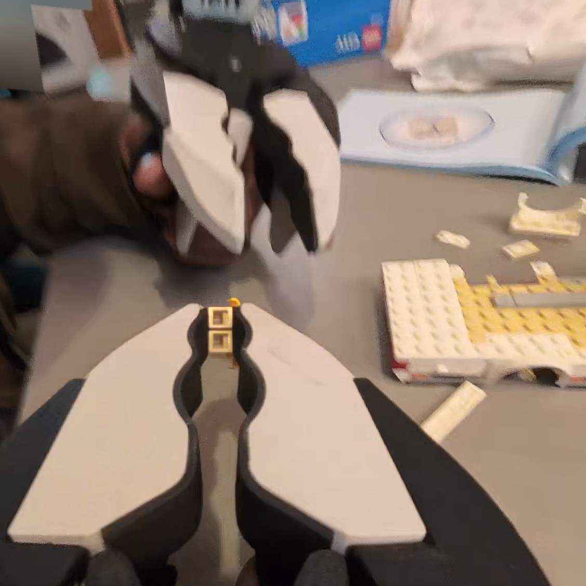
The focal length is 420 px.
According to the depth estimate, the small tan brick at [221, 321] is 13.8 cm from the camera.
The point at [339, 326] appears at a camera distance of 24.3 cm.
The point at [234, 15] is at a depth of 23.2 cm.
